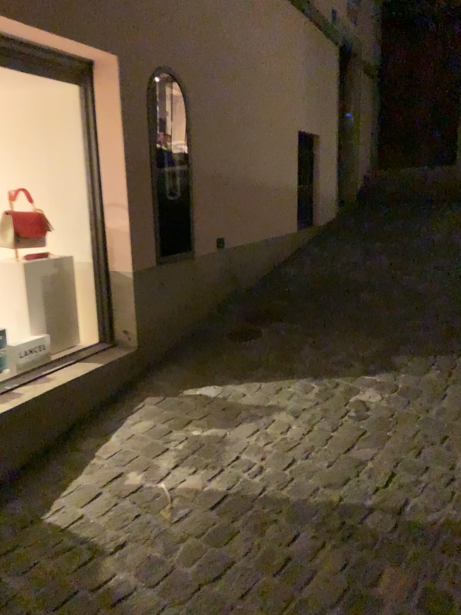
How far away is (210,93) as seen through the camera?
137 inches

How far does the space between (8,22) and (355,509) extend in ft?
7.30

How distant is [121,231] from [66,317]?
551mm

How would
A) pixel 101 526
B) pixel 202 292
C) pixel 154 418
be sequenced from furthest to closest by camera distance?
pixel 202 292
pixel 154 418
pixel 101 526

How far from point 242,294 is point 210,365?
1176 millimetres

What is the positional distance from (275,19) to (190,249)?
242 centimetres

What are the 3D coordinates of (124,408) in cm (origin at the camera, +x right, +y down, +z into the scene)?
(-51, 48, 256)

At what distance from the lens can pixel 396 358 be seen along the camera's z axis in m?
2.78

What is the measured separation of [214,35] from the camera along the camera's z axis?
348cm

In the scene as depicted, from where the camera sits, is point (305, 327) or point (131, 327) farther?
point (305, 327)

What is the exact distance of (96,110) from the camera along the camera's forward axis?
8.59 feet

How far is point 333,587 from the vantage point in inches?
58.9

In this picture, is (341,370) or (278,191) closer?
(341,370)

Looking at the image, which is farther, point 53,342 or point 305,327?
point 305,327

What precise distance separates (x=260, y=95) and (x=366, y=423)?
2986 millimetres

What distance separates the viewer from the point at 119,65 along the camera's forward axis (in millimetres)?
2598

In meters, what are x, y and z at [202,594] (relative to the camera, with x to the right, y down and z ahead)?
(-0.08, 0.81, 1.51)

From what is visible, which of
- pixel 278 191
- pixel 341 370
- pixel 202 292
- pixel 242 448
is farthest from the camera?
pixel 278 191

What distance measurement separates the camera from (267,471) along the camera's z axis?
2.01m

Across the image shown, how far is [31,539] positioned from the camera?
1.77 meters

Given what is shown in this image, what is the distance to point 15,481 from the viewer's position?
207 centimetres

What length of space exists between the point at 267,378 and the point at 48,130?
1.78 meters

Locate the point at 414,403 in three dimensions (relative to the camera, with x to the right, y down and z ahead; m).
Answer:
(0.81, 0.42, 2.37)
